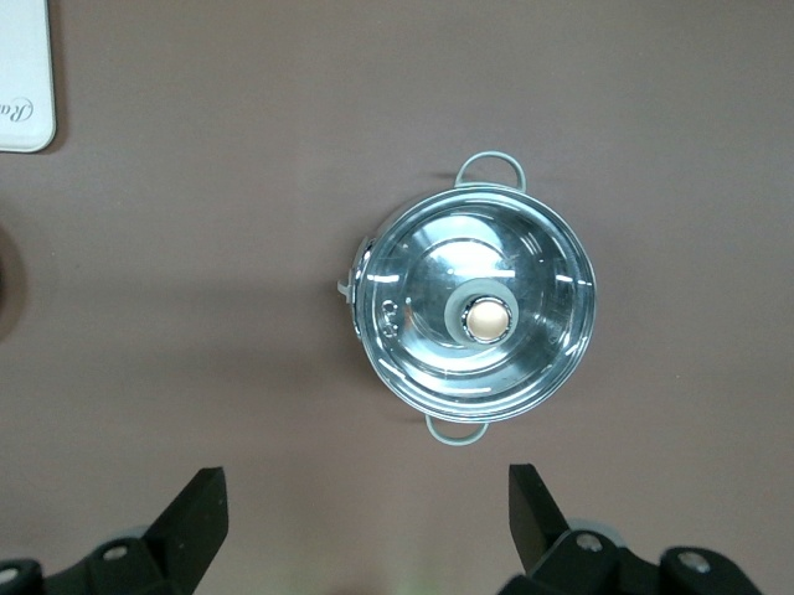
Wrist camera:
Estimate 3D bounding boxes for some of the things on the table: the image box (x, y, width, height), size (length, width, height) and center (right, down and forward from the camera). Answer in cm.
- glass lid pot: [340, 151, 256, 294], [29.5, 24.2, 18.1], [9.4, 2.7, 52.4] cm

